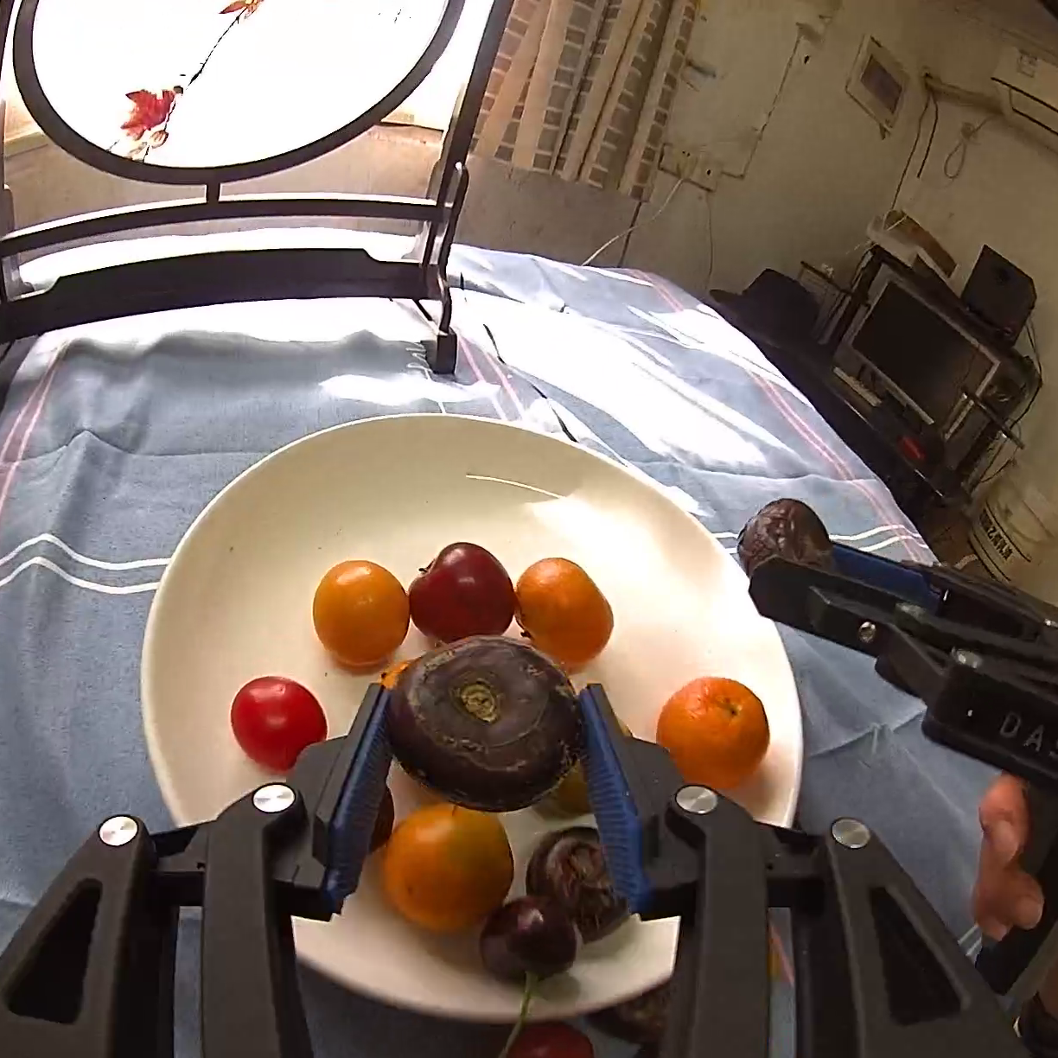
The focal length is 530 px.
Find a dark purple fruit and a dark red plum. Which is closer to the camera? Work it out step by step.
Dark purple fruit: pixel (487, 723), depth ≈ 10.4 cm
Dark red plum: pixel (461, 590), depth ≈ 18.5 cm
Compare the depths: 10.4 < 18.5
Closer to the camera: dark purple fruit
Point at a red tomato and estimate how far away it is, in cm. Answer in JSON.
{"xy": [277, 723], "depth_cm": 14.6}
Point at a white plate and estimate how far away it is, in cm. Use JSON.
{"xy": [335, 485], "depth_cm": 23.0}
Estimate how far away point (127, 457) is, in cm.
23.6
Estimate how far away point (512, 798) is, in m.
0.10
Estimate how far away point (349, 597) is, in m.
0.17
